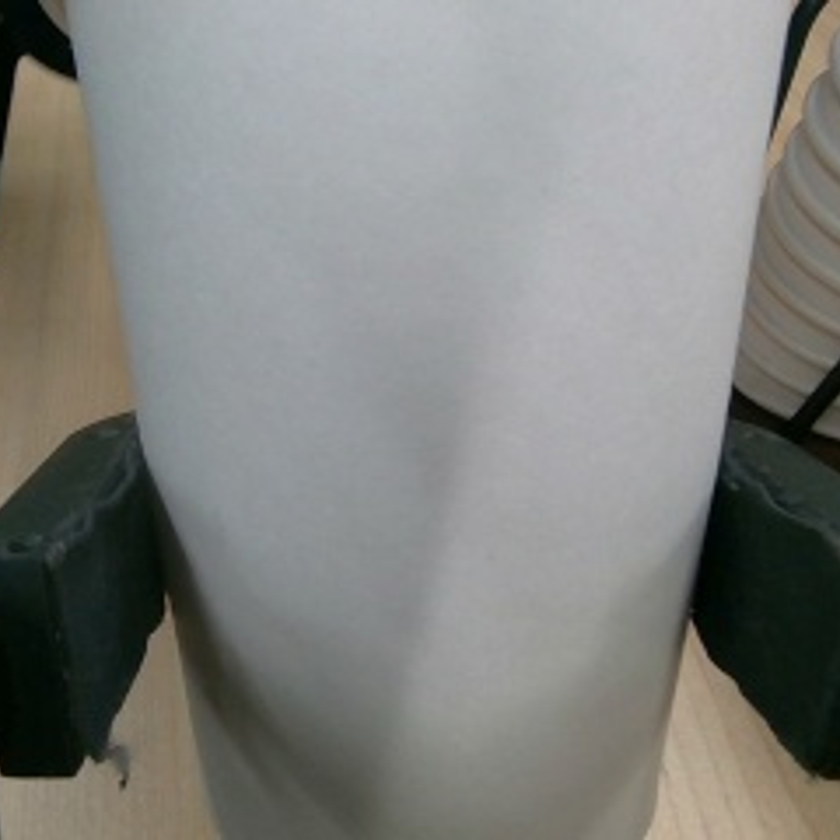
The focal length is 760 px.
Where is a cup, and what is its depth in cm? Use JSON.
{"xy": [421, 351], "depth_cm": 5.9}
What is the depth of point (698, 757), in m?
0.207
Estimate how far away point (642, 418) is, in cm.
6.5
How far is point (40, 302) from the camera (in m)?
0.318
